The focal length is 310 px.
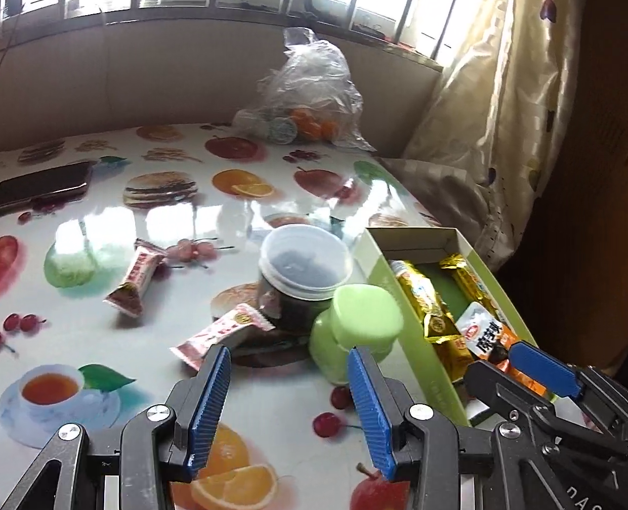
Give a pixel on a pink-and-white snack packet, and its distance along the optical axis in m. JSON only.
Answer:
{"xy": [224, 334], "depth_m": 0.208}

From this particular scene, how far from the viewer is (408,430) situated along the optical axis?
7.3 cm

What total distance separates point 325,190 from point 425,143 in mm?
462

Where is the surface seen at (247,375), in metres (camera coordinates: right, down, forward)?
(-0.048, 0.087, 0.210)

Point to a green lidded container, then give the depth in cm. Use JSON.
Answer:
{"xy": [356, 334], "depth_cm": 18.7}

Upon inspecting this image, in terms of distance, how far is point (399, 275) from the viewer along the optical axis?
0.963ft

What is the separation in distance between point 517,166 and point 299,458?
0.735 m

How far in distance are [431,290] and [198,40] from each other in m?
0.543

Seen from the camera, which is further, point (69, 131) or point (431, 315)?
point (69, 131)

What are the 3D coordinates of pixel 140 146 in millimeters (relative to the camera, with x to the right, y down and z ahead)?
(-263, -173, 406)

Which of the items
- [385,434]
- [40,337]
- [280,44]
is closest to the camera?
[385,434]

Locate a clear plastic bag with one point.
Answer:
[314,85]

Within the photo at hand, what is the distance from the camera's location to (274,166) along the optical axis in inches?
17.38

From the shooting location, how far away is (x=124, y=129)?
0.441 m

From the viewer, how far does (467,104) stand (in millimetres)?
670

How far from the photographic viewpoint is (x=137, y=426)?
0.063 meters

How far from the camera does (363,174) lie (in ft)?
1.608

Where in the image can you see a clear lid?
(303,270)

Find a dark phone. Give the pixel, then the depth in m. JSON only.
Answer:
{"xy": [37, 185], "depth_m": 0.277}

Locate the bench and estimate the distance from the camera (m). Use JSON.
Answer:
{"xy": [97, 257], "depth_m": 0.243}

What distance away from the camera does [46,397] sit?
142 mm

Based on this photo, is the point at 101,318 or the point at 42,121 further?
the point at 42,121

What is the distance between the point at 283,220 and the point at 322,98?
0.244 metres
